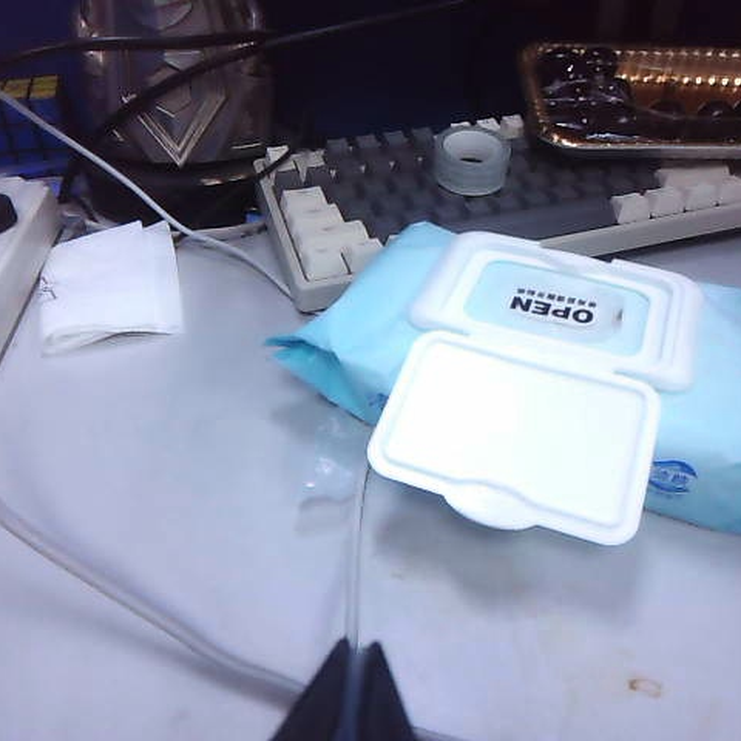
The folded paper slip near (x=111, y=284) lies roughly 30.5 centimetres from the fingertips.
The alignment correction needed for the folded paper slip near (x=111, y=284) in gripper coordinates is 15.0 centimetres left and 5.2 centimetres down.
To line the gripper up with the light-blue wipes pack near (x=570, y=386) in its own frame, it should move 5.7 centimetres right and 4.1 centimetres down.
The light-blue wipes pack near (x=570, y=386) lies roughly 16.0 centimetres from the fingertips.
